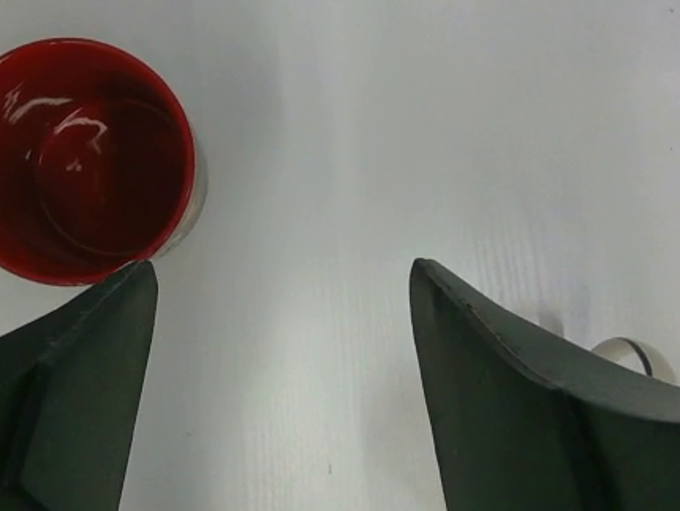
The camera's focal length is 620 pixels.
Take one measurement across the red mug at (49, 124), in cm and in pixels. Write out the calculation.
Actual size: about 10.0 cm
Opposite edges: (32, 278), (59, 38)
Apparent size = sqrt((59 - 32)^2 + (278 - 38)^2) = 242 px
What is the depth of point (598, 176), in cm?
37.7
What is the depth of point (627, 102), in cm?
37.9
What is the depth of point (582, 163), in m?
0.377
